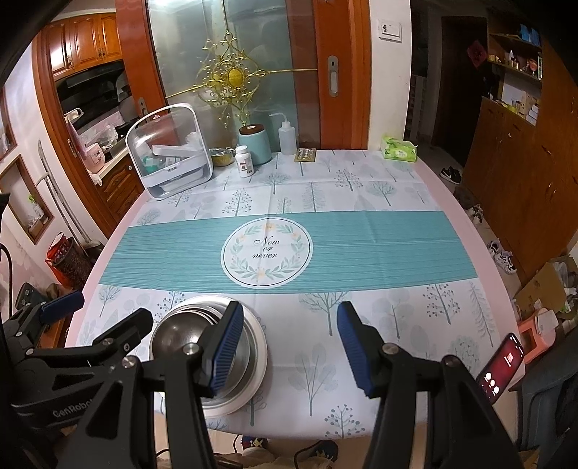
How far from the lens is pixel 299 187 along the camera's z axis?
628mm

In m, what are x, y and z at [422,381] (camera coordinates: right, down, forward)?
(0.056, 0.056, 0.068)

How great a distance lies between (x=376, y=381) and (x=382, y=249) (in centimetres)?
42.0

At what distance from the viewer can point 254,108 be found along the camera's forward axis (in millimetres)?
714

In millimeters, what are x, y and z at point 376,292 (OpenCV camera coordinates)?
(163, 82, 389)

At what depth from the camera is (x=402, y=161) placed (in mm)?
713

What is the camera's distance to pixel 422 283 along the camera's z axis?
38.7 cm

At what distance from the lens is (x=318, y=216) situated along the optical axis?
0.539 meters

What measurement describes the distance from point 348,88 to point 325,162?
0.999 feet

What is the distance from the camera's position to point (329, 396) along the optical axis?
277 mm

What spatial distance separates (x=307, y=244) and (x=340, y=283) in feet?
0.388

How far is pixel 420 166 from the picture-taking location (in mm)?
687

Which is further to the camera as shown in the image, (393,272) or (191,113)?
(191,113)

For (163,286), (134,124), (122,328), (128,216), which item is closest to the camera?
(122,328)

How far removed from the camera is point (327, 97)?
66.0 centimetres

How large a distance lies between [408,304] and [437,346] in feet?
0.332

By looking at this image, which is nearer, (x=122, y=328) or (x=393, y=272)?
(x=122, y=328)

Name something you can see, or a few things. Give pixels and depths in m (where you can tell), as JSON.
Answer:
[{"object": "plate", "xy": [258, 364], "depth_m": 0.303}, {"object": "phone", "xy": [500, 364]}]
